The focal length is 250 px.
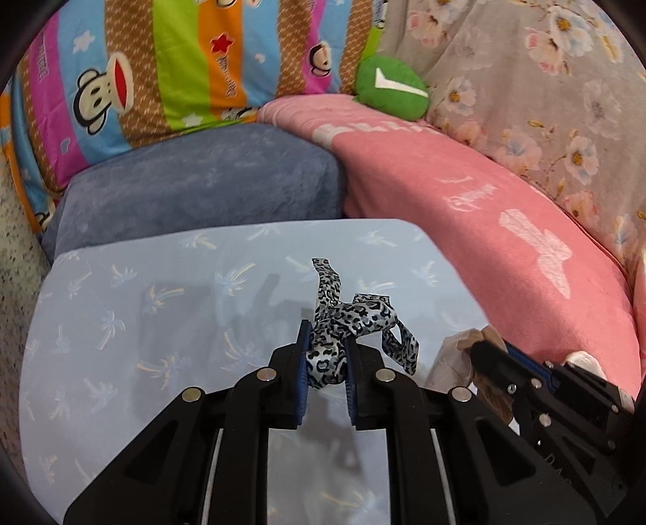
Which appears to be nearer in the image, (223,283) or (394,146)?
(223,283)

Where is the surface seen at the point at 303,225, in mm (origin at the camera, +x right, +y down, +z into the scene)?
(-37, -56, 364)

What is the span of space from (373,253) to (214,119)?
2.306ft

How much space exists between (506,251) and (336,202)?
0.46 m

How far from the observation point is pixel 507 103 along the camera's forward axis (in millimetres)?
622

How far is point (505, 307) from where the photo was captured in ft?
1.21

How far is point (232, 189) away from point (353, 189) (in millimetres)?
306

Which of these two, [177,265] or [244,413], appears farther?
[177,265]

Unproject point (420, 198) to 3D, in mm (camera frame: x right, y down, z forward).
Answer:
(181, -130, 457)

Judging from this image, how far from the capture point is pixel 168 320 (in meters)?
0.22

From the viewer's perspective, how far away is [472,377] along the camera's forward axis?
0.13 m

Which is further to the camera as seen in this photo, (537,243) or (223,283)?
(537,243)

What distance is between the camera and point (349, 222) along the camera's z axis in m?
0.39

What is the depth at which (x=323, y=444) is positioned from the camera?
0.17 m

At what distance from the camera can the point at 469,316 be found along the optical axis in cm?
29.6

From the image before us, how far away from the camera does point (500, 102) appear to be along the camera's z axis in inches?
25.31

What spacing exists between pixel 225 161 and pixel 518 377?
621mm

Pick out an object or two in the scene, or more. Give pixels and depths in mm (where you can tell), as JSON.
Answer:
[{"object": "pale blue palm-print sheet", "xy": [162, 307], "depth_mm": 232}, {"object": "grey-blue cushion", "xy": [201, 181], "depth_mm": 437}, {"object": "striped monkey pillow", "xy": [170, 68]}, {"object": "pink blanket", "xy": [464, 194], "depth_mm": 452}]
